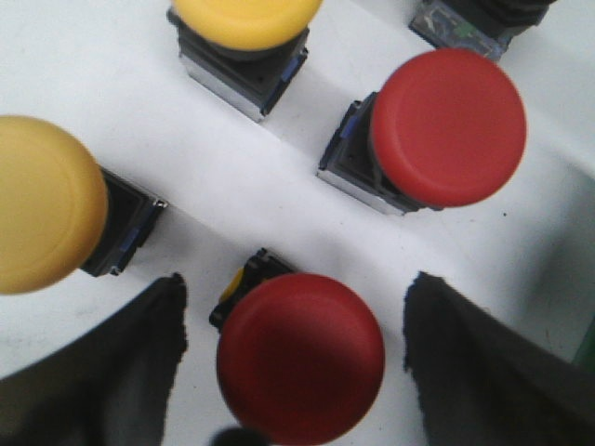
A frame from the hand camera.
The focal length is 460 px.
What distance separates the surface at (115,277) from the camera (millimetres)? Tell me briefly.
From the viewpoint of this photo, the surface at (115,277) is 172 millimetres away.
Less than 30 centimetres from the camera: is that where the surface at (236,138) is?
Yes.
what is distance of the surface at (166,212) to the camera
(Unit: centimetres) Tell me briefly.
Seen from the camera, the surface at (166,212) lies at a depth of 17.5 centimetres.
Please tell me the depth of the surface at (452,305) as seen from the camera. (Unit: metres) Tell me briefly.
From the lens, the surface at (452,305) is about 0.096 metres away.
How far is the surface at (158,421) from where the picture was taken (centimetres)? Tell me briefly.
From where the picture was taken, the surface at (158,421) is about 9.5 centimetres away.
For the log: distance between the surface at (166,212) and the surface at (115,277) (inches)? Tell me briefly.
Measured in 3D, the distance from the surface at (166,212) to the surface at (115,277) is 1.2 inches.
